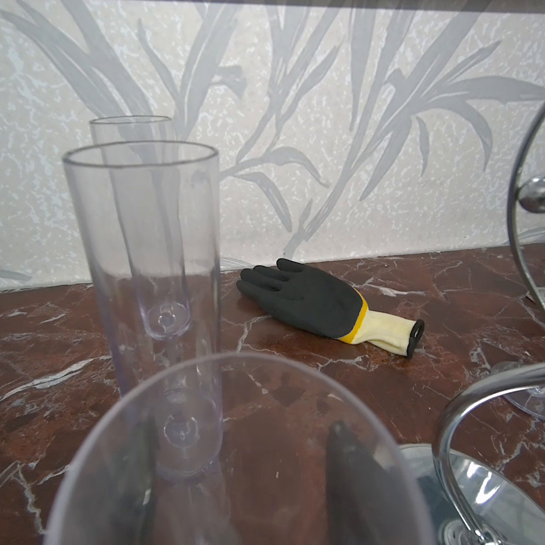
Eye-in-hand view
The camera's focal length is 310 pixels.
gripper advance to level with the black-and-yellow glove near <301, 294> - 28.7 cm
the black-and-yellow glove near <301, 294> offset left or right - right: 8.5 cm
